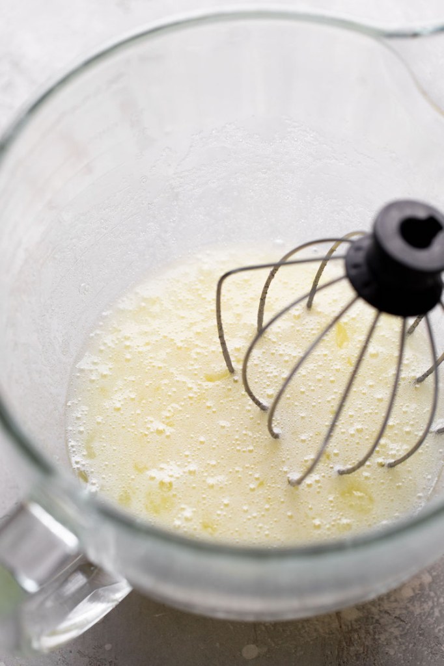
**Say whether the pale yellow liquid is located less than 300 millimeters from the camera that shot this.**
no

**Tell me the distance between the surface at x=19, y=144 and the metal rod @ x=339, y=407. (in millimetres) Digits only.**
164

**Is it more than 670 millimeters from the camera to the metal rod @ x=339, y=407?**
no

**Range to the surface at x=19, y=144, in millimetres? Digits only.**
500

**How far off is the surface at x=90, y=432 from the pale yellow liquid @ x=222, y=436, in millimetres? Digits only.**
61

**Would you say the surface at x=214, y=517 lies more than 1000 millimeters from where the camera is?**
no

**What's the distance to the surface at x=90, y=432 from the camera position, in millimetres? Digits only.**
564

